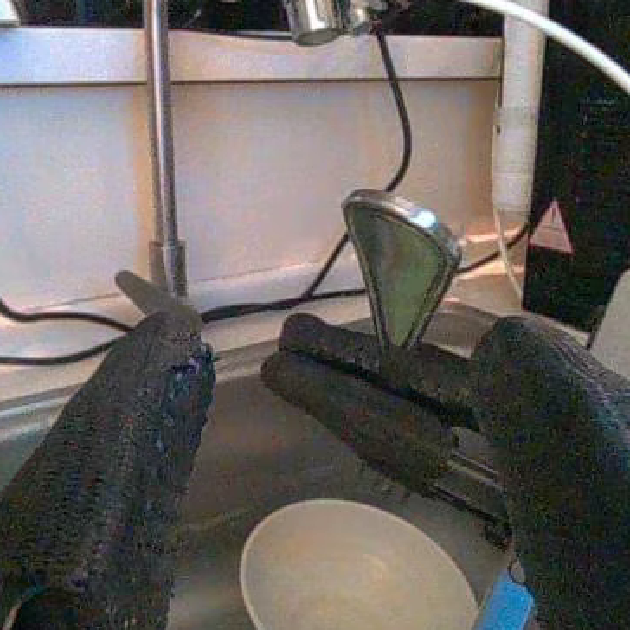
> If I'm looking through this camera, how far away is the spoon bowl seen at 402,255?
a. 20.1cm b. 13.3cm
a
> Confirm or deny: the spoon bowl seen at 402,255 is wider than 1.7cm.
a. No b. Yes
b
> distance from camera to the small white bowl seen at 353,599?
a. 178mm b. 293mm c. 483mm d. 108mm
c
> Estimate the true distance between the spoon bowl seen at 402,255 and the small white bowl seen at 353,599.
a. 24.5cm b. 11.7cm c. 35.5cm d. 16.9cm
c
